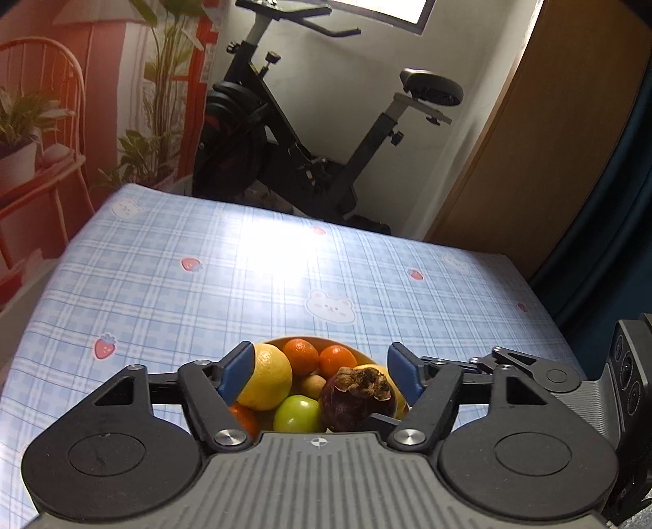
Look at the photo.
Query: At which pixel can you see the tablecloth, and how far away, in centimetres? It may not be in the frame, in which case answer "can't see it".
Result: (252, 280), 36 centimeters
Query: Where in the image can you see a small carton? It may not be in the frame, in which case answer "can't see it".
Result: can't see it
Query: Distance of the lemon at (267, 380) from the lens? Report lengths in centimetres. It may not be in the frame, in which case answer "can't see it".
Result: The camera is 21 centimeters from the lemon at (267, 380).
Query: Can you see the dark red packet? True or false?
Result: False
